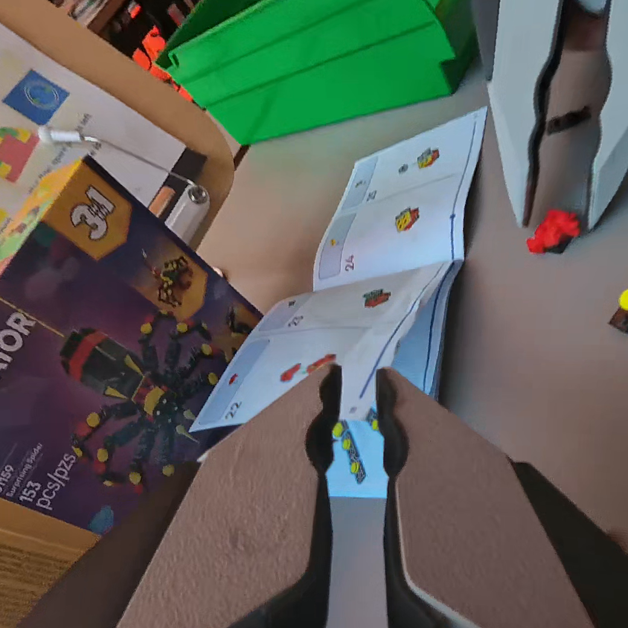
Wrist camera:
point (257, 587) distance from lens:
6.5 cm
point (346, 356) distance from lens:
21.0 cm
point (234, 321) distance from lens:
29.0 cm
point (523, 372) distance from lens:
20.1 cm
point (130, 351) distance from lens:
24.3 cm
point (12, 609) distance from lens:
19.2 cm
